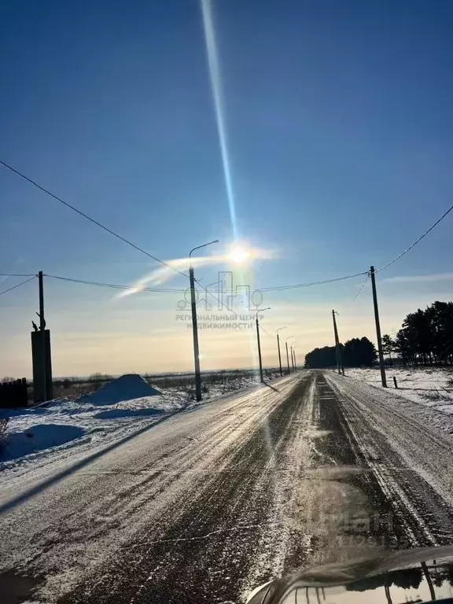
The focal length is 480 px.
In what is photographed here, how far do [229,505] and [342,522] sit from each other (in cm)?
142

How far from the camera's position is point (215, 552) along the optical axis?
4391mm

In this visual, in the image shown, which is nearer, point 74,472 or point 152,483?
point 152,483

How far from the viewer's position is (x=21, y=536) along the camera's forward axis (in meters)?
5.16

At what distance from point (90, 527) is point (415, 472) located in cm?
464

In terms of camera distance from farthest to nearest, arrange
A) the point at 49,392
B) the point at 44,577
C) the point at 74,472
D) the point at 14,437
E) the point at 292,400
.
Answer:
the point at 49,392 > the point at 292,400 > the point at 14,437 > the point at 74,472 > the point at 44,577

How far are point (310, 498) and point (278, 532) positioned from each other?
4.31ft

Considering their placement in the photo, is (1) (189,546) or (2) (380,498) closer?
(1) (189,546)

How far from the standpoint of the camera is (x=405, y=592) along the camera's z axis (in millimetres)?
2822

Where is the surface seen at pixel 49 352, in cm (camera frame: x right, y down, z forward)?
(-1140, 326, 3078)

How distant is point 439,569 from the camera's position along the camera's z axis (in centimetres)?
303

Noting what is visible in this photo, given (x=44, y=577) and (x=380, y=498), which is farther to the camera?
(x=380, y=498)

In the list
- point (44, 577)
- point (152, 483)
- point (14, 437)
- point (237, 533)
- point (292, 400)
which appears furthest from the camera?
point (292, 400)

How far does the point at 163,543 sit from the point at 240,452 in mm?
4867

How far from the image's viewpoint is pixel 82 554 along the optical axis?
4.54 m

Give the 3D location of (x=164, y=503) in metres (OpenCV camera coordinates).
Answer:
(-0.78, 2.53, 6.01)

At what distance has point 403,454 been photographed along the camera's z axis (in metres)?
8.48

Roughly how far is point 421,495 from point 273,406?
1426 cm

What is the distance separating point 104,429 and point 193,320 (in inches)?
574

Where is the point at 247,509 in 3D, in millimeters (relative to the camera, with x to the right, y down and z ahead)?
(247, 2453, 5668)

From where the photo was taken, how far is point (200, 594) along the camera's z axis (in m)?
3.58

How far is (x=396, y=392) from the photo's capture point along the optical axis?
2664cm

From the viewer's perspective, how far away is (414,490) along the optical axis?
6.11 meters
